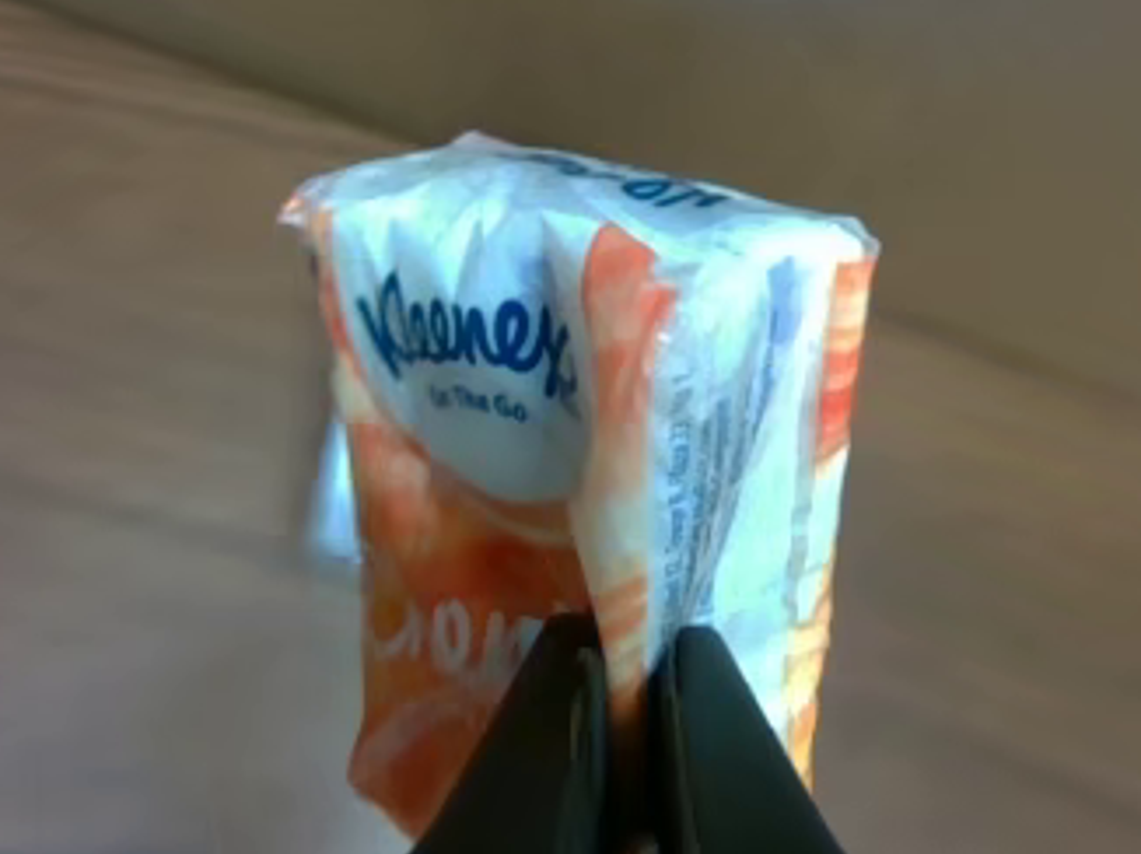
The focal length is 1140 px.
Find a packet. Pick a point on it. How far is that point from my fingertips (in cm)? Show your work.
Where the fingertips would meet: at (642, 681), depth ≈ 9.5 cm
Packet: at (596, 316), depth ≈ 8.7 cm
Forward = object depth − fingertip depth = 8.7 − 9.5 = -0.8 cm
Right of the fingertips ≈ -0.4 cm
Down from the fingertips ≈ -3.1 cm
Straight-line distance = √(forward² + right² + down²) = √((-0.8)² + (-0.4)² + (-3.1)²) = 3.2 cm
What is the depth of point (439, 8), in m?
0.383
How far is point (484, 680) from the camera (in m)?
0.104
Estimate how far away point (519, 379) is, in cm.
9.6
